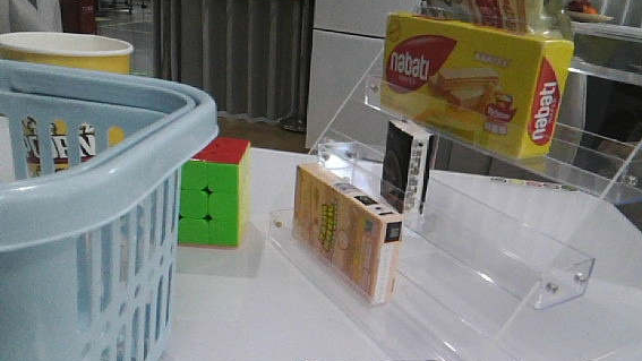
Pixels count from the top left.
Between the yellow nabati box at <476, 75> and the dark box at <408, 165>, the distance is 9.3 cm.
The direct distance between the orange-yellow packet at <342, 228> and the basket at <79, 188> works out to 32.4 cm.
The width of the yellow nabati box at <476, 75> is 9.2 cm.
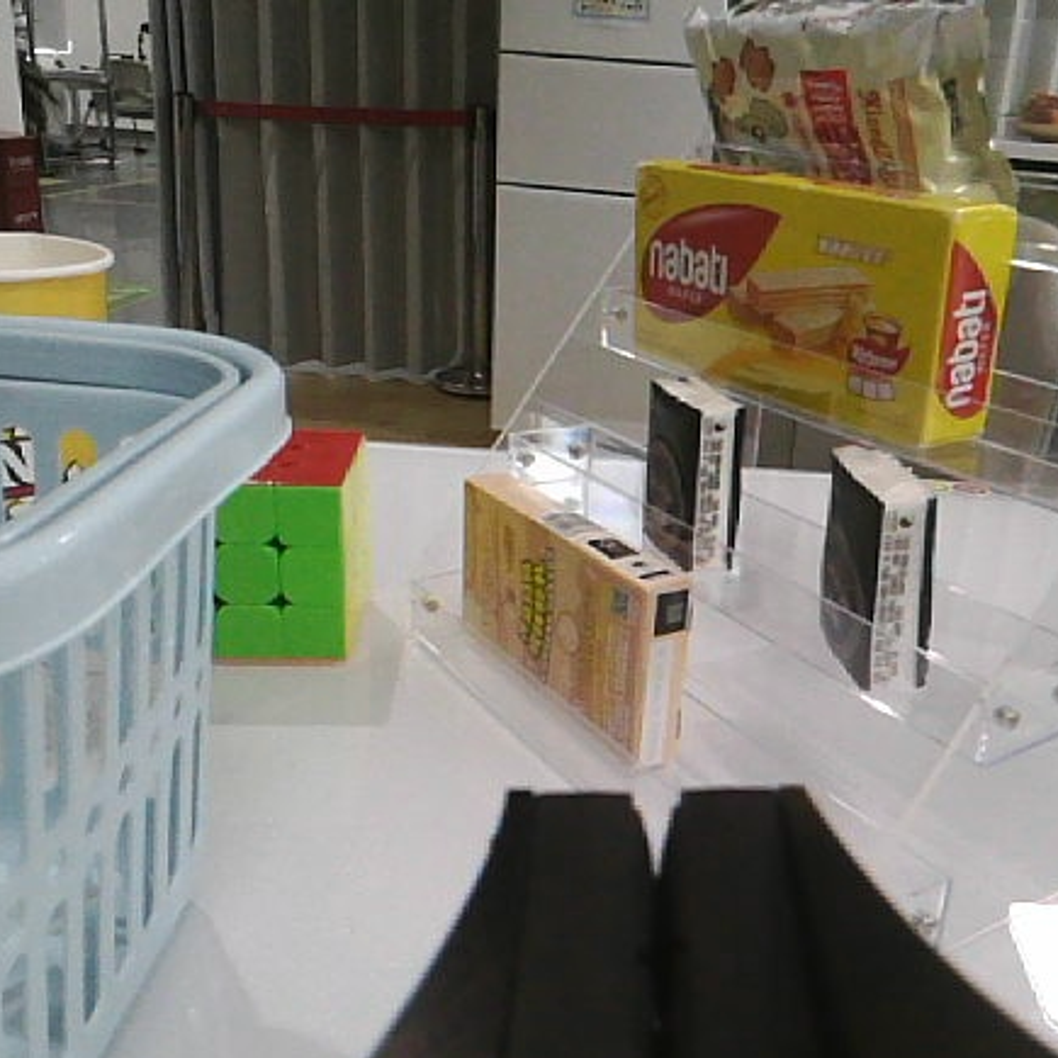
Between the colour cube at <290, 548> and the yellow wafer box at <828, 280>, the distance is 26.9 cm.
The width of the yellow wafer box at <828, 280> is 9.2 cm.
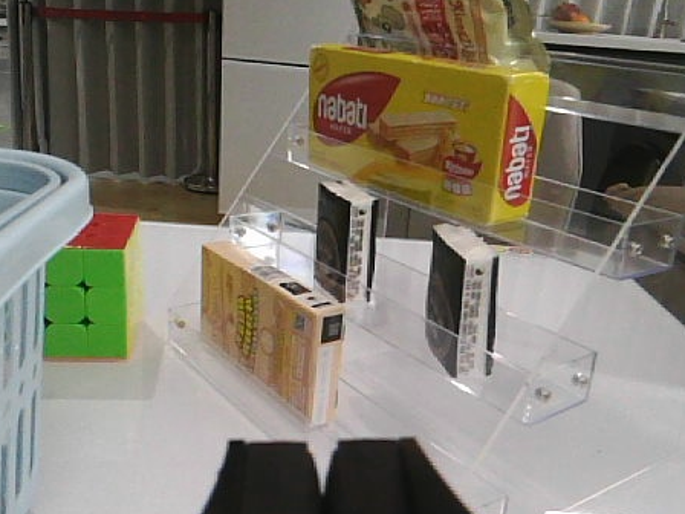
Between the tan upright pack at <275, 328> and the yellow nabati box at <428, 112>, the distance is 17.3 cm.
